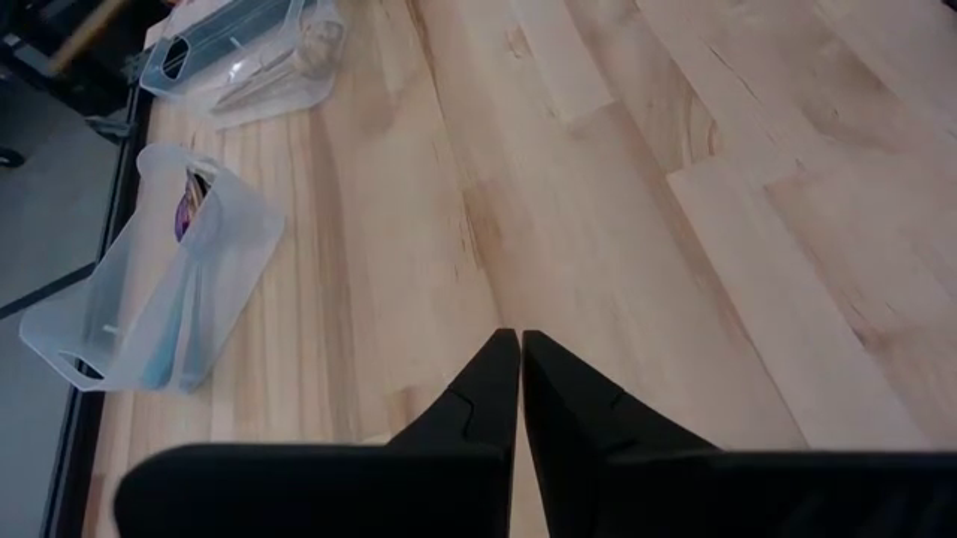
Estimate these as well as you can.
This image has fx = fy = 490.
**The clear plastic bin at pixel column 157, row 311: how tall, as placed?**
0.079 metres

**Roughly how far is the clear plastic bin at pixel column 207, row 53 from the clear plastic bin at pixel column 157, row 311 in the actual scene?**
0.406 metres

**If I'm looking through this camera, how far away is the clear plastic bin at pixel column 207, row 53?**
0.626 metres

